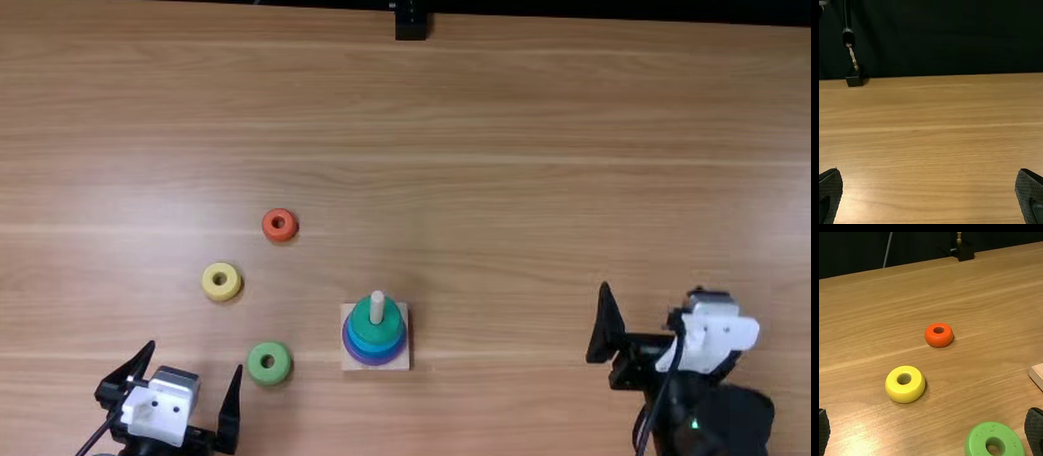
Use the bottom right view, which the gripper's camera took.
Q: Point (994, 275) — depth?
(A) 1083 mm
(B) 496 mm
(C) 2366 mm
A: B
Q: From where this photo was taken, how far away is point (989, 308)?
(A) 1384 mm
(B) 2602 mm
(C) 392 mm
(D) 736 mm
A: C
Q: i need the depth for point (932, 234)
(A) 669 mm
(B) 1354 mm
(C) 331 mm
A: A
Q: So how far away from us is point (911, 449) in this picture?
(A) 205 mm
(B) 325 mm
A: A
